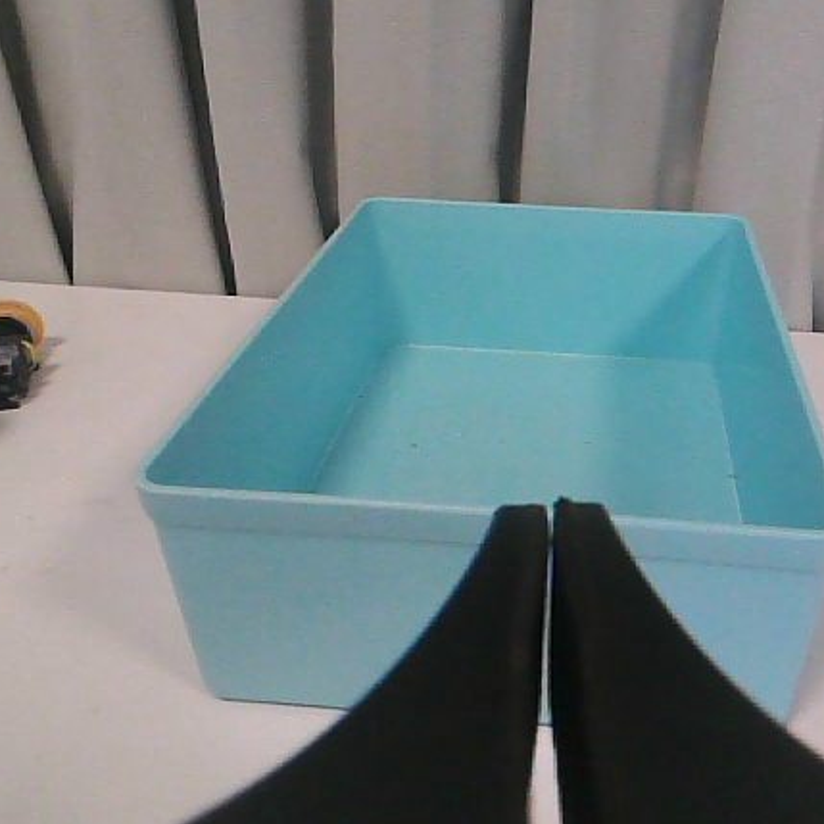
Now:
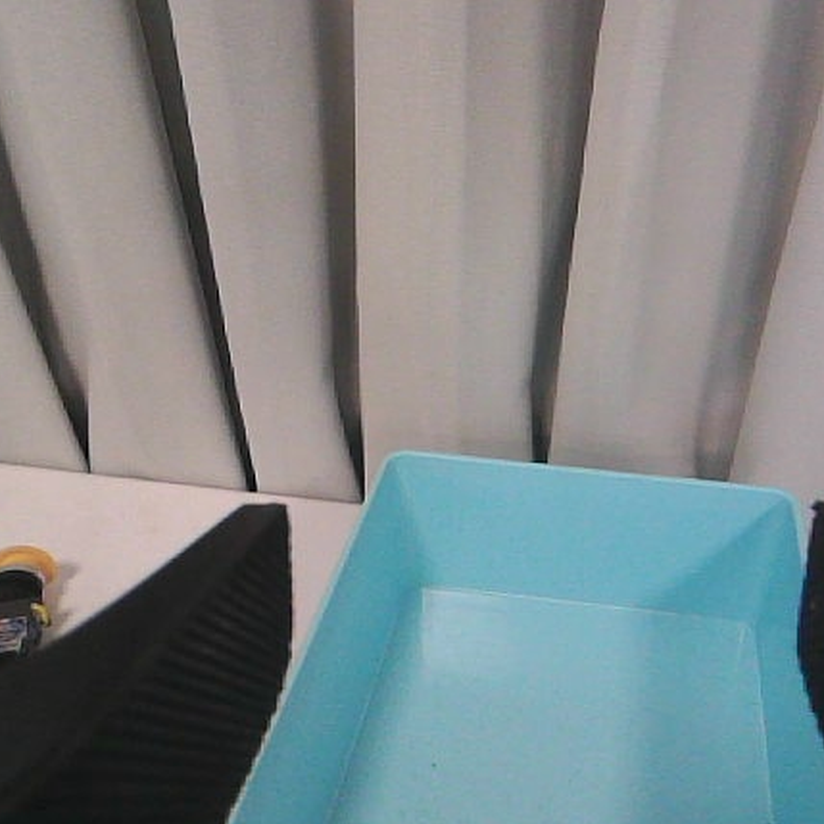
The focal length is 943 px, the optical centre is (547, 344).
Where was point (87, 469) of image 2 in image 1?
[70, 282]
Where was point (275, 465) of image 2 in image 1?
[255, 267]
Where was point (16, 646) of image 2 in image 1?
[6, 364]
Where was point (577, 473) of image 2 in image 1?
[543, 210]
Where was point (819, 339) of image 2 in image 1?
[760, 73]
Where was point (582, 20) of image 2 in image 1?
out of view
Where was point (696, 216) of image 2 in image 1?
out of view
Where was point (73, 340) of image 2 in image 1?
[61, 138]
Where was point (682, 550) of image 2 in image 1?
[644, 294]
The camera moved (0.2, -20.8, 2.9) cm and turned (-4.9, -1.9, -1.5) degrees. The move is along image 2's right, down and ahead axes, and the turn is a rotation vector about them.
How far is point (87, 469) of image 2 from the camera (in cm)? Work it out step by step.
In image 1: (70, 282)
Lens distortion: small
Without the rotation = (70, 282) rotated by (4.9, 1.9, 1.5) degrees = (107, 190)
Shift in y = 190 - 469 = -279 px
Pixels from centre = 190 - 344 = -154 px
Depth = (focal length × move down - pixels from centre × move ahead) / shift = (943 × (-20.8) - (-154) × 2.9) / (-279) = (-19614.4 - (-446.6)) / (-279) = -19167.8 / (-279) = 68.7 cm
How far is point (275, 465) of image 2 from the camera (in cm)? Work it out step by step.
In image 1: (255, 267)
Lens distortion: small
Without the rotation = (255, 267) rotated by (4.9, 1.9, 1.5) degrees = (289, 179)
Shift in y = 179 - 465 = -286 px
Pixels from centre = 179 - 344 = -165 px
Depth = (focal length × move down - pixels from centre × move ahead) / shift = (943 × (-20.8) - (-165) × 2.9) / (-286) = (-19614.4 - (-478.5)) / (-286) = -19135.9 / (-286) = 66.9 cm
